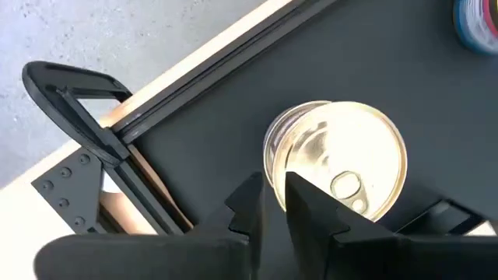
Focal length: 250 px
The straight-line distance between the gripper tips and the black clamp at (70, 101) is 18 cm.
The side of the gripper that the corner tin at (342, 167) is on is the right.
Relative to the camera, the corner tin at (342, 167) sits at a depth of 16 cm.
